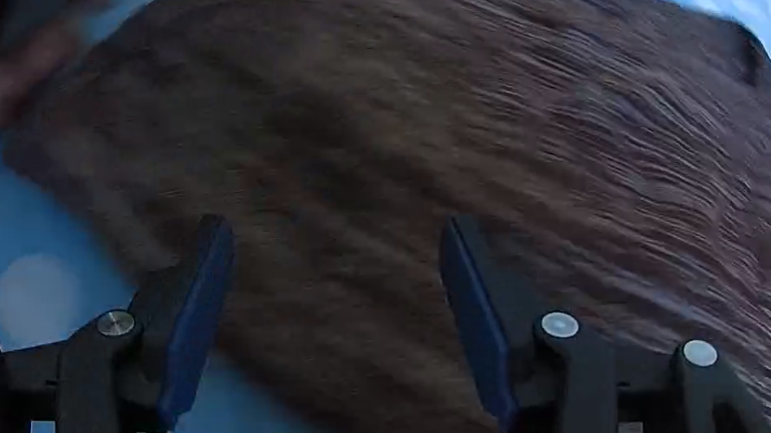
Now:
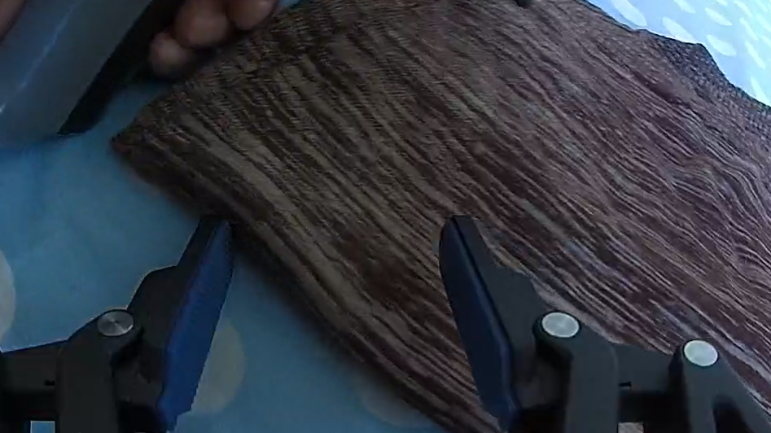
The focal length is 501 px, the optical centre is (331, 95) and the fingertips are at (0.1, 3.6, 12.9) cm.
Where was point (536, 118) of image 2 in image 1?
[370, 72]
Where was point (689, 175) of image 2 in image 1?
[572, 99]
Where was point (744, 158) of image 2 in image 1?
[654, 69]
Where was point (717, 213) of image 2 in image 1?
[607, 134]
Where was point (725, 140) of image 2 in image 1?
[626, 55]
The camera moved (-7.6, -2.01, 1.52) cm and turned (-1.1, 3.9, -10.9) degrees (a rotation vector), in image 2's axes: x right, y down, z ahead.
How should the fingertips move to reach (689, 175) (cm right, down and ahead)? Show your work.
In image 1: (572, 99)
Lens distortion: too large to triangulate
Depth ≈ 18.0 cm
Right of the camera ≈ 16.1 cm
Down from the camera ≈ 3.6 cm
Offset = (right, down, depth) - fingertips = (16.1, 3.6, 18.0) - (0.1, 3.6, 12.9) = (16.0, 0.0, 5.1) cm
Would closing now pinch that exact spot? no
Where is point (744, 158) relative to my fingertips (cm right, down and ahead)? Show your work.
In image 1: (654, 69)
Lens distortion: too large to triangulate
Depth ≈ 19.9 cm
Right of the camera ≈ 22.2 cm
Down from the camera ≈ 3.4 cm
Offset = (right, down, depth) - fingertips = (22.2, 3.4, 19.9) - (0.1, 3.6, 12.9) = (22.1, -0.2, 7.0) cm
Would closing now pinch that exact spot? no
